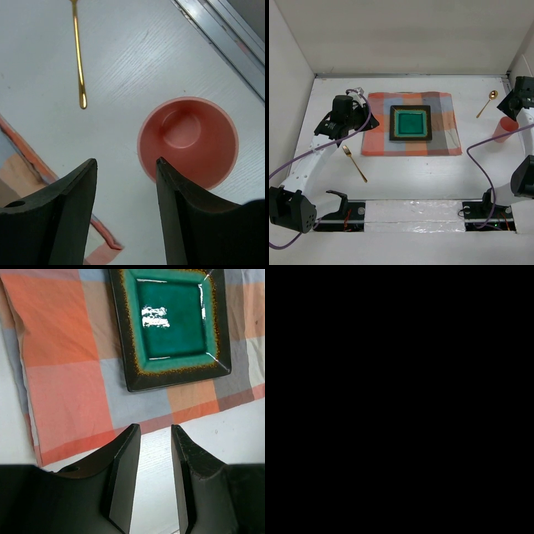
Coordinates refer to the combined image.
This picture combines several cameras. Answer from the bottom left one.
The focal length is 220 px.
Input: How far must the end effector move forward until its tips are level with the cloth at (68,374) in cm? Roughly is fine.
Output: 13
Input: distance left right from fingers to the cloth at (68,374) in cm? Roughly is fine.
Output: left 12
